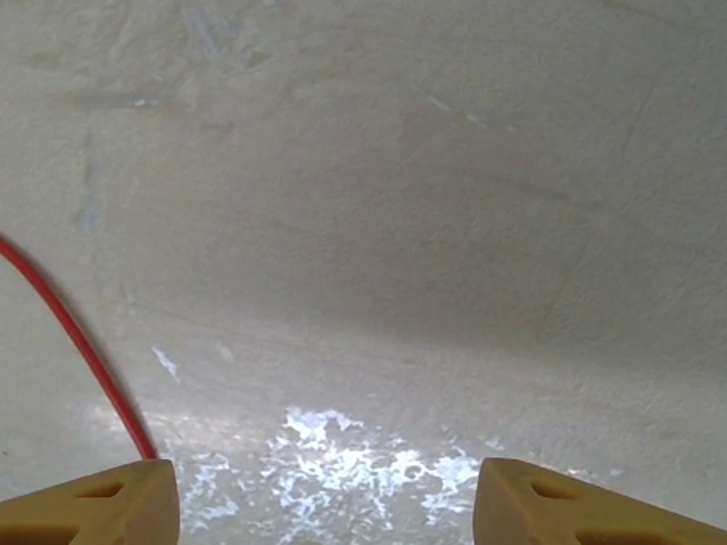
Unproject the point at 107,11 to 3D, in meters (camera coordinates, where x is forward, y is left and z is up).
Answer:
(0.156, 0.066, 0.068)

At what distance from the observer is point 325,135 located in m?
0.154

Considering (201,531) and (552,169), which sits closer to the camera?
(552,169)

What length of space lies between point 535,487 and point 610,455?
8.1 centimetres

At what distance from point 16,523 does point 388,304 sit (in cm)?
10.0

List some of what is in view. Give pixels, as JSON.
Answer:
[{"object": "red cable", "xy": [29, 272]}]

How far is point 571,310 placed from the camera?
5.96 inches

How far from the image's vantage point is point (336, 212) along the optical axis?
156mm

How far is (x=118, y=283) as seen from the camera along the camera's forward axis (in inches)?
6.52

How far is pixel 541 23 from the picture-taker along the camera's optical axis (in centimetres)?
14.4

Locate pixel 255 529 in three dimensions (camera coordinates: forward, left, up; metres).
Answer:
(0.169, 0.030, -0.070)

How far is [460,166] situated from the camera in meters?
0.150

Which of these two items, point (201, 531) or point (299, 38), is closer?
point (299, 38)

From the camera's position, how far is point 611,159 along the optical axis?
14.6cm

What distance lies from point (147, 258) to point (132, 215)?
1.2 centimetres

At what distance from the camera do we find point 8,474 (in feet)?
0.583

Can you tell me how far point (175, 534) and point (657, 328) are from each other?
11.5cm
